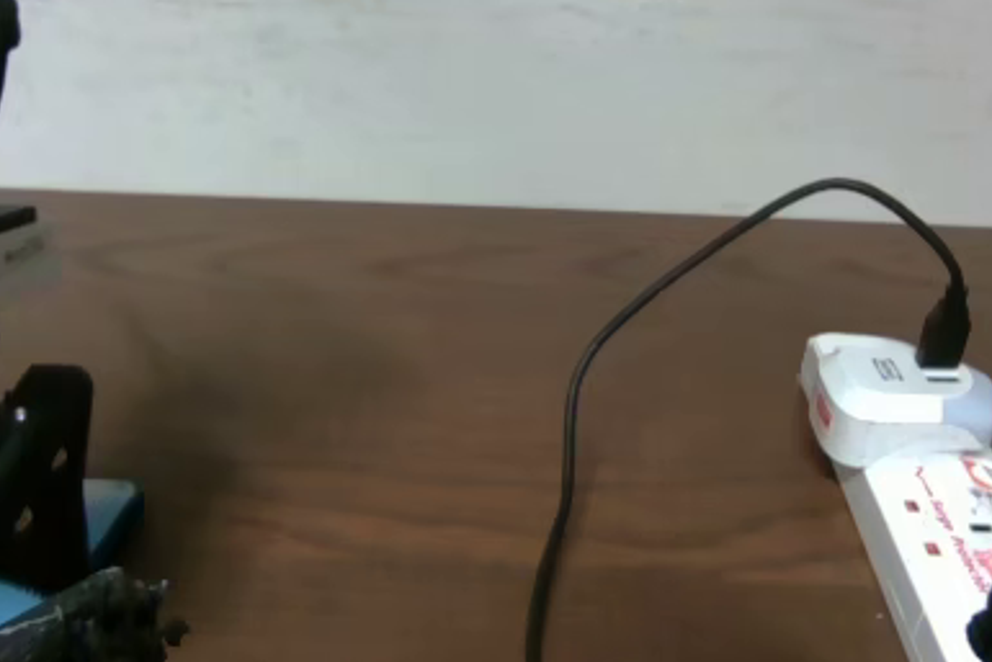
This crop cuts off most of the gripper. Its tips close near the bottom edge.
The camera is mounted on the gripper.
Question: How far must I push the gripper forward so the fingertips line up with the power strip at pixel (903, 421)? (Unit: meters) Round it. Number only.
Answer: 0.21

Question: How far left or right should I steer the arm to line up with the power strip? (Unit: meters) Round it. Number only. Use signs: + is right.
Answer: 0.14

